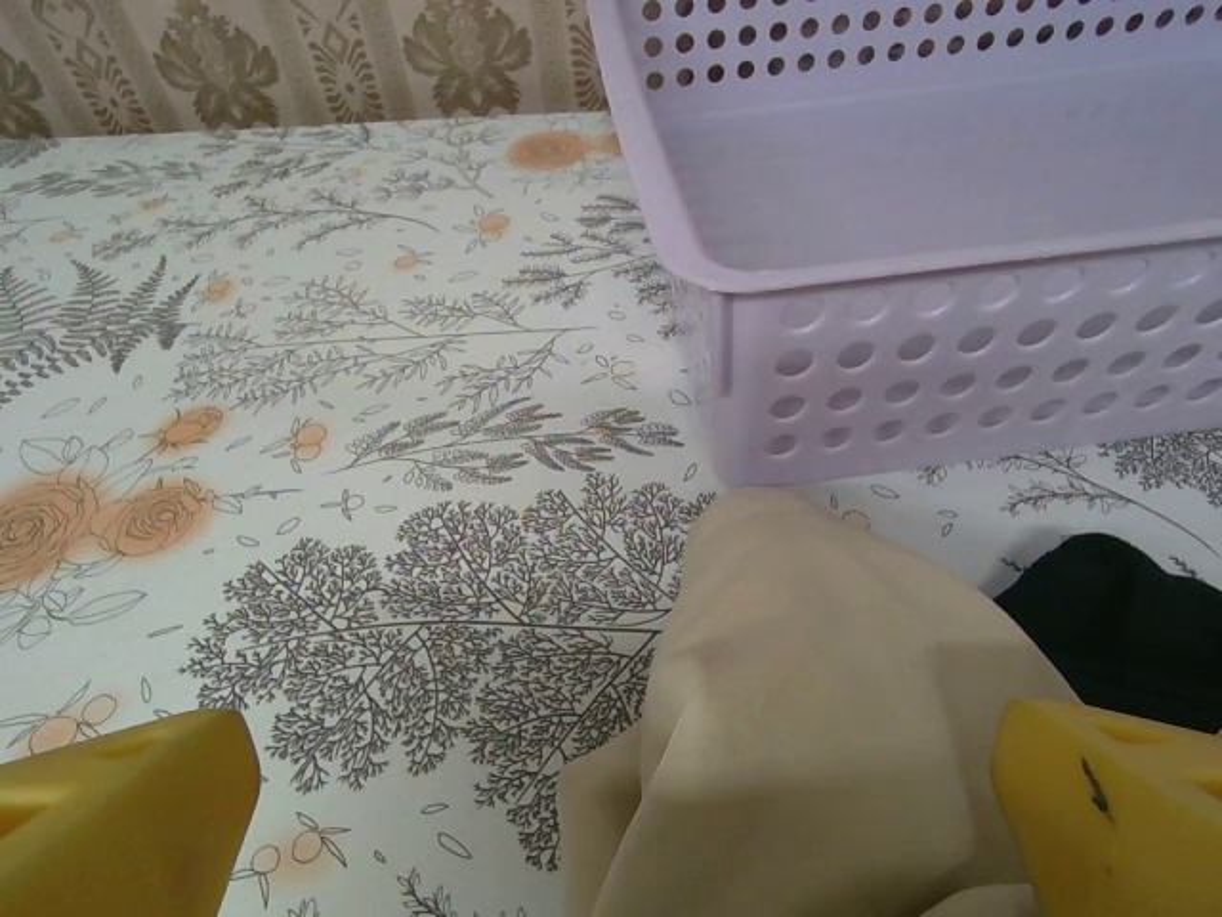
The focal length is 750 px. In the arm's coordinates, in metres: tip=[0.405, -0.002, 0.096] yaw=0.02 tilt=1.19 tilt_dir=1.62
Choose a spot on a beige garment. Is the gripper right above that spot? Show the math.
Beige garment: at (820, 707)
Spot straight below the gripper: (629, 762)
Offset right in the picture: about 0.027 m
Offset up in the picture: about 0.007 m
Picture right, in the arm's axes = (cos(yaw), sin(yaw)) = (cos(0.02), sin(0.02)) = (1.000, 0.020)
Picture up, in the arm's axes = (-sin(yaw), cos(yaw)) = (-0.020, 1.000)
Move = offset right * picture right + offset up * picture up = 0.027 * (1.000, 0.020) + 0.007 * (-0.020, 1.000) = (0.027, 0.008) m
Target = tip + move = (0.405, -0.002) + (0.027, 0.008) = (0.432, 0.006) m
Length of the move = sqrt(0.027^2 + 0.008^2) = 0.028 m
Lined up (within 0.02 m)? 0.028 >= 0.02, so no
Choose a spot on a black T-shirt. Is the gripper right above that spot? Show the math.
Black T-shirt: at (1127, 621)
Spot straight below the gripper: (629, 762)
Offset right in the picture: about 0.106 m
Offset up in the picture: about 0.044 m
Picture right, in the arm's axes = (cos(yaw), sin(yaw)) = (cos(0.02), sin(0.02)) = (1.000, 0.020)
Picture up, in the arm's axes = (-sin(yaw), cos(yaw)) = (-0.020, 1.000)
Move = offset right * picture right + offset up * picture up = 0.106 * (1.000, 0.020) + 0.044 * (-0.020, 1.000) = (0.105, 0.046) m
Target = tip + move = (0.405, -0.002) + (0.105, 0.046) = (0.510, 0.044) m
Length of the move = sqrt(0.105^2 + 0.046^2) = 0.115 m
Lined up (within 0.02 m)? 0.115 >= 0.02, so no
